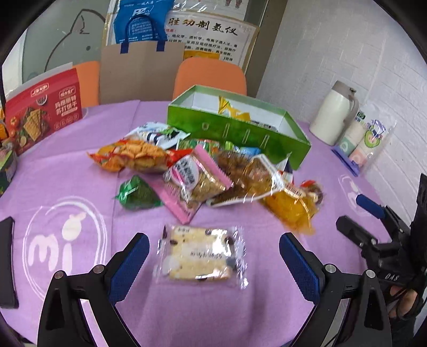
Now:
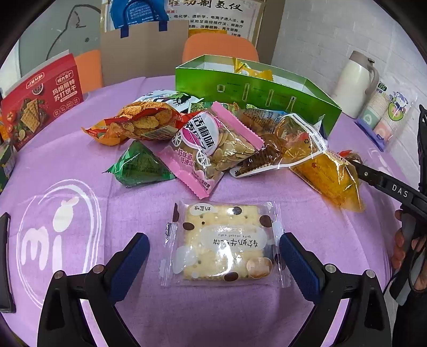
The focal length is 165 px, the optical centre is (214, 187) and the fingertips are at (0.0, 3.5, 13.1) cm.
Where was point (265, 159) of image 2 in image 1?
[233, 194]
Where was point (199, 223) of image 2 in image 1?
[181, 240]
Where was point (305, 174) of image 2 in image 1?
[268, 204]
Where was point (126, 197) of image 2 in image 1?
[127, 218]
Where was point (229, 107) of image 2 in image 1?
[209, 147]
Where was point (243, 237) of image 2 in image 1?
[212, 251]
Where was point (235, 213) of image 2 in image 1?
[207, 234]
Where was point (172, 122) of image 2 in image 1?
[164, 164]
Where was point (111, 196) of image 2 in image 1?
[115, 216]
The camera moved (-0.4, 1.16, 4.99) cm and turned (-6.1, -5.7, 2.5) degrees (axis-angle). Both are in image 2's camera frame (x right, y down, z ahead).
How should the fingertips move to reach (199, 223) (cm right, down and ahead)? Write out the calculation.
Same point in image 1: (181, 240)
Lens distortion: small
With the camera's turn undone = (181, 240) rotated by (6.1, 5.7, -2.5) degrees = (200, 222)
Shift in x = 200 - 199 = 1 px, too small to triangulate
Estimated depth ~ 11.5 cm
Right of the camera = (x - centre x) * depth / focal length = (199 - 214) * 11.5 / 165 = -1.0 cm
Down from the camera = (y - centre y) * depth / focal length = (223 - 187) * 11.5 / 165 = 2.5 cm
Offset = (right, down, depth) - fingertips = (-1.0, 2.5, 11.5) - (0.0, 3.5, 13.1) = (-1.0, -1.0, -1.6) cm
Is that point where the fingertips would close? maybe
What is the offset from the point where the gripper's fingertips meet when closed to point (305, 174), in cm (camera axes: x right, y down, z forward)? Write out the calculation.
Same point in image 1: (268, 204)
Lens distortion: too large to triangulate
Estimated depth ~ 16.4 cm
Right of the camera ~ 10.2 cm
Down from the camera ~ -1.4 cm
Offset = (right, down, depth) - fingertips = (10.2, -1.4, 16.4) - (0.0, 3.5, 13.1) = (10.2, -4.9, 3.3) cm
Is that point where the fingertips would close? no
